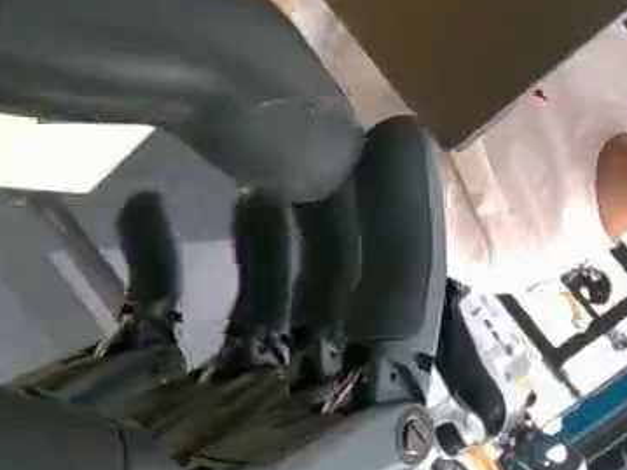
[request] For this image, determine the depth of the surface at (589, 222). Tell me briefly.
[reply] Around 97.3 cm.
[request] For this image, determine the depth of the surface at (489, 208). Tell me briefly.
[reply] Around 94.1 cm.
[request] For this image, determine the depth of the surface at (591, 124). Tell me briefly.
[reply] Around 97.8 cm.
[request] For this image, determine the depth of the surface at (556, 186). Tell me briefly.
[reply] Around 95.8 cm.
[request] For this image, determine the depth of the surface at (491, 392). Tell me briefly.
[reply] Around 207.3 cm.
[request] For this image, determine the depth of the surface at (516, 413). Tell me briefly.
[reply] Around 211.9 cm.
